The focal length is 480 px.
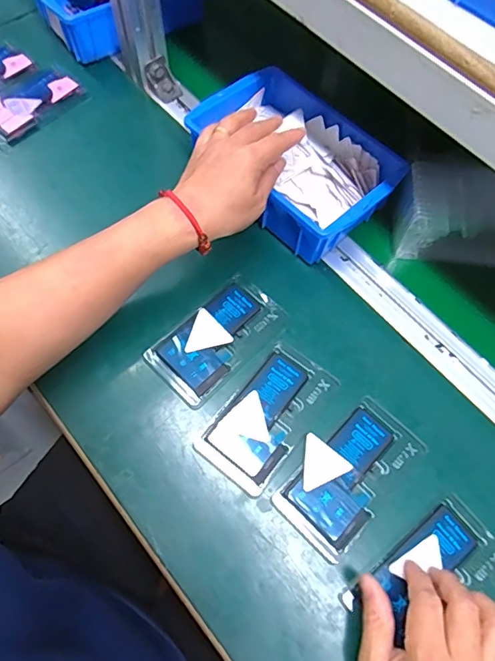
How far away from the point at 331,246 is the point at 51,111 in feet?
1.201

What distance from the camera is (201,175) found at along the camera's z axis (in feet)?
1.318

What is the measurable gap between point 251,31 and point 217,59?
0.203 feet

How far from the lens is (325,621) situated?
1.194 ft

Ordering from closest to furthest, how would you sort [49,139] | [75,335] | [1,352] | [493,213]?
1. [1,352]
2. [75,335]
3. [493,213]
4. [49,139]

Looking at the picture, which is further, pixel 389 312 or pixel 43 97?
pixel 43 97

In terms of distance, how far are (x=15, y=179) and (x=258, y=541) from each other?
0.446 metres

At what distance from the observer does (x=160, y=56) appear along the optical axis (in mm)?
556

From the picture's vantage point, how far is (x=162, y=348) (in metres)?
0.443

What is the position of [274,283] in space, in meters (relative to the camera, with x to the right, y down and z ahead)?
(0.027, -0.047, 0.474)

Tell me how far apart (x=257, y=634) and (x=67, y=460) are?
317 millimetres

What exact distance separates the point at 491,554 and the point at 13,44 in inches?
29.92

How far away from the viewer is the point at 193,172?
0.408m

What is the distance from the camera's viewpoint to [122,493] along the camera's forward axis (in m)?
0.397

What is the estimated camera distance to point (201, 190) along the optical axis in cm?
39.5

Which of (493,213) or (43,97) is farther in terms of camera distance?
(43,97)

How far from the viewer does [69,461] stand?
0.572m

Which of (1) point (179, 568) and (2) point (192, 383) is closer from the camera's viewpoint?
(1) point (179, 568)

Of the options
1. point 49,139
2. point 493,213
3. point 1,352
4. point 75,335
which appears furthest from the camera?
point 49,139

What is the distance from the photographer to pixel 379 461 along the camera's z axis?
405mm

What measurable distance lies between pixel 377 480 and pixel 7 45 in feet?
2.172

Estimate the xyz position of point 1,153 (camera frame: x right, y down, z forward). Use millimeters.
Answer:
(-274, -197, 531)

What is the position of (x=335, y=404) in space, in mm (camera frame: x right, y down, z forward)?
(78, 65, 424)
